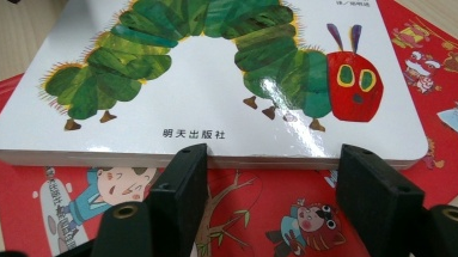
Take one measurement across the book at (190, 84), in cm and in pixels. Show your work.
Physical span ≈ 15.9 cm
Opposite edges: (19, 84), (404, 84)
Span in the image = 404 - 19 = 385 px
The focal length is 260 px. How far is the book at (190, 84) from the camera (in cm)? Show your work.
Depth = focal length * physical span / span in the image = 260 * 15.9 / 385 = 10.7 cm
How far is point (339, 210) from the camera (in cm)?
10.4
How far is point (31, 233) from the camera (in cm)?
10.0
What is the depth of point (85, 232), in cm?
10.1
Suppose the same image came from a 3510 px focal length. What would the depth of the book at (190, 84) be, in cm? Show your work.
Depth = focal length * physical span / span in the image = 3510 * 15.9 / 385 = 145.0 cm
